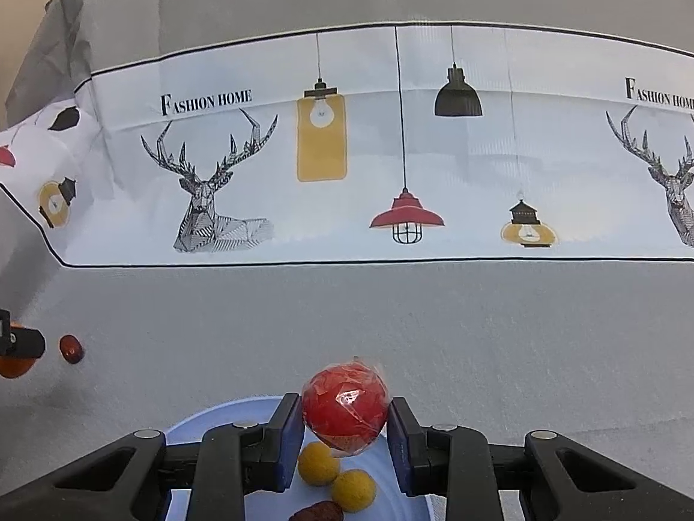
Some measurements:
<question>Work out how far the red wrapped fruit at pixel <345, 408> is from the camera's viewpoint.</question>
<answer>13.1 cm.</answer>
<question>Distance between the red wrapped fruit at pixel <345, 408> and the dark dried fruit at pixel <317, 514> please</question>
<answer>13.9 cm.</answer>
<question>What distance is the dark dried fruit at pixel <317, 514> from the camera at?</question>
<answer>23.6 cm.</answer>
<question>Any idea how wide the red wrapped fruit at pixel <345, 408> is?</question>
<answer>2.8 cm.</answer>
